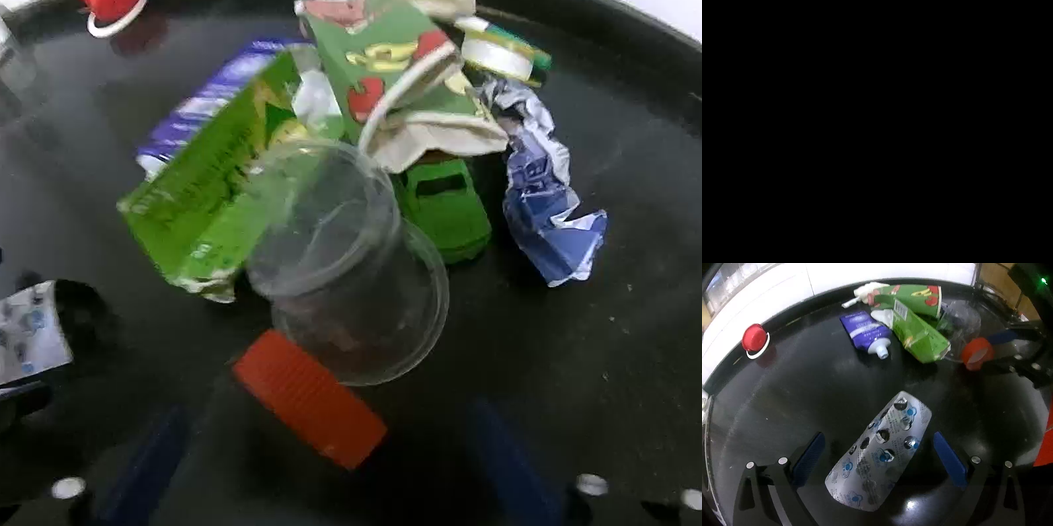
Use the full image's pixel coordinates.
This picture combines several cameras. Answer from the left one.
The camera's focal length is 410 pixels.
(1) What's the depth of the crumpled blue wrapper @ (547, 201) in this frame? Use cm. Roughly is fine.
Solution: 14
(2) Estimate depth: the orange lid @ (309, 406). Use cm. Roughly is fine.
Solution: 10
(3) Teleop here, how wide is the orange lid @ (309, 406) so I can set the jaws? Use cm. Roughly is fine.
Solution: 2
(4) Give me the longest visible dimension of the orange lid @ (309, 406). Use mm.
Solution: 47
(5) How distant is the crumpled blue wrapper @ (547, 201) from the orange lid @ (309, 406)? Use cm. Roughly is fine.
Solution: 12
